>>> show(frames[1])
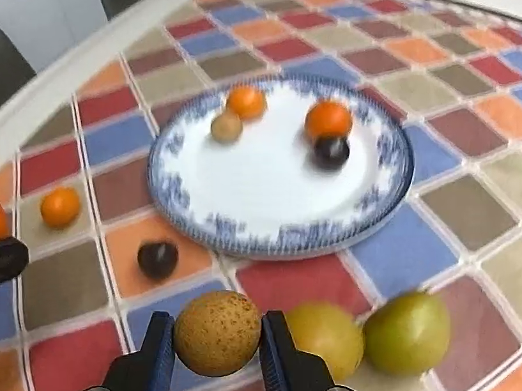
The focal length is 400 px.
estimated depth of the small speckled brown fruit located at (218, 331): 10.7 cm
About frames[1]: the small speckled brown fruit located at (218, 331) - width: 2.5 cm
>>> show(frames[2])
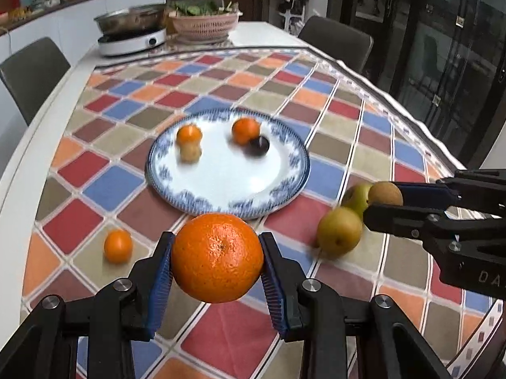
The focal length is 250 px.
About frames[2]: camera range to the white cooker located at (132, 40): 67.7 cm
